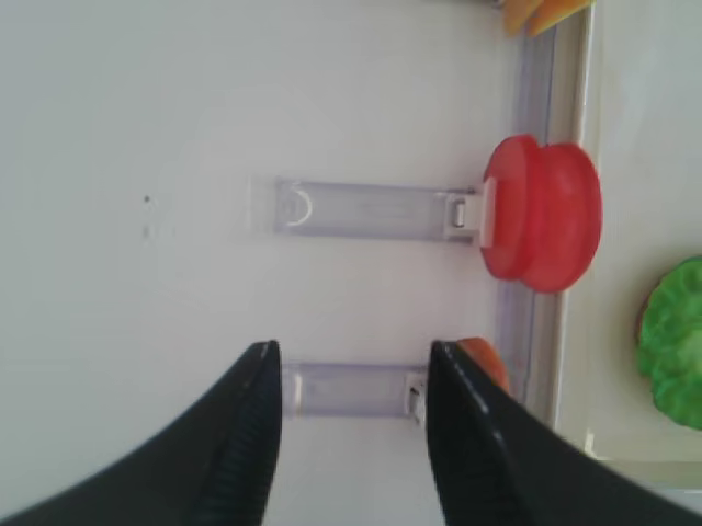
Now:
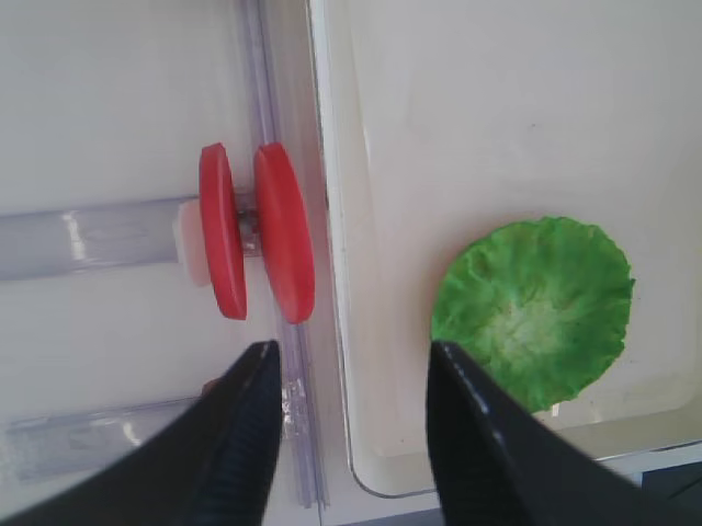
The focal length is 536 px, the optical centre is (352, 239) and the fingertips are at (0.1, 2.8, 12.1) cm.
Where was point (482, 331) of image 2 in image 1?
[683, 342]
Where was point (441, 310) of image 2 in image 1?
[651, 317]
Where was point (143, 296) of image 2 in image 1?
[402, 266]
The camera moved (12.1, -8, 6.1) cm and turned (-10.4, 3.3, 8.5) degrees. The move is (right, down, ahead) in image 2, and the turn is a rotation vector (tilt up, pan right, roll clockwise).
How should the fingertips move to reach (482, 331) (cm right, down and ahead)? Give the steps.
Match in image 1: (683, 342)
Lens distortion: small
Corrected for the turn = (683, 342) rotated by (10.4, -3.3, -8.5) degrees = (643, 197)
Parallax in x = 643 - 482 = 161 px
Pixels from centre = 643 - 352 = 291 px
Depth = (focal length * move right - pixels from centre * move ahead) / parallax = (536 * 12.1 - 291 * 6.1) / 161 = (6485.6 - 1775.1) / 161 = 4710.5 / 161 = 29.3 cm
Right of the camera = (x - centre x) * depth / focal length = (482 - 352) * 29.3 / 536 = 7.1 cm
Down from the camera = (y - centre y) * depth / focal length = (331 - 239) * 29.3 / 536 = 5.0 cm
From the fingertips = (right, down, depth) - fingertips = (7.1, 5.0, 29.3) - (0.1, 2.8, 12.1) = (7.0, 2.2, 17.2) cm
Would the fingertips close on that exact spot? no
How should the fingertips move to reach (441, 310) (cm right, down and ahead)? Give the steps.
Match in image 1: (651, 317)
Lens distortion: small
Corrected for the turn = (651, 317) rotated by (10.4, -3.3, -8.5) degrees = (612, 177)
Parallax in x = 612 - 441 = 171 px
Pixels from centre = 612 - 352 = 260 px
Depth = (focal length * move right - pixels from centre * move ahead) / parallax = (536 * 12.1 - 260 * 6.1) / 171 = (6485.6 - 1586) / 171 = 4899.6 / 171 = 28.7 cm
Right of the camera = (x - centre x) * depth / focal length = (441 - 352) * 28.7 / 536 = 4.8 cm
Down from the camera = (y - centre y) * depth / focal length = (310 - 239) * 28.7 / 536 = 3.8 cm
From the fingertips = (right, down, depth) - fingertips = (4.8, 3.8, 28.7) - (0.1, 2.8, 12.1) = (4.7, 1.0, 16.6) cm
Would the fingertips close on that exact spot? no
